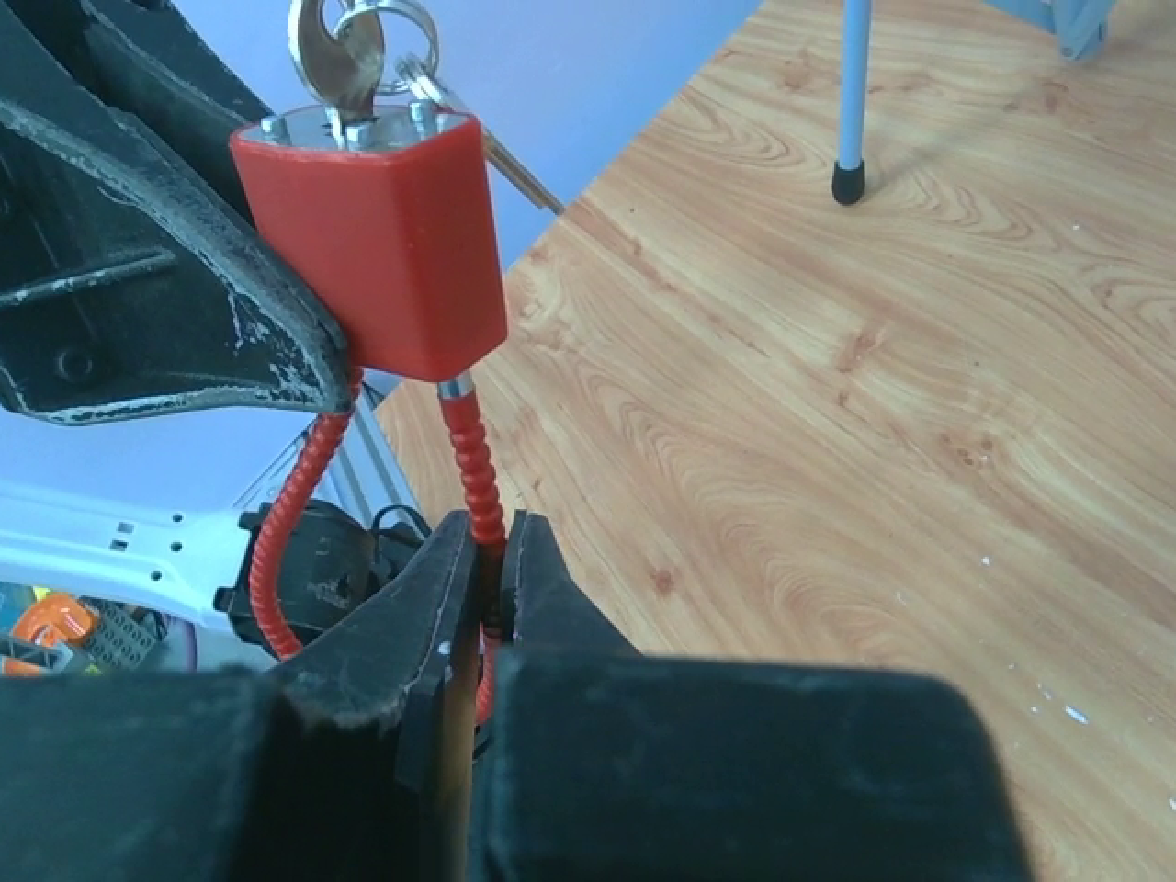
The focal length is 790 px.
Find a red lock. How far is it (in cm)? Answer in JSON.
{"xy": [379, 182], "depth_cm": 8.7}
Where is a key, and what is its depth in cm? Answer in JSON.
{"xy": [418, 78], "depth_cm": 9.6}
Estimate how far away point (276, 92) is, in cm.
60.0
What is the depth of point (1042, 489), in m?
0.349
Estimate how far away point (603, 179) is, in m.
0.671
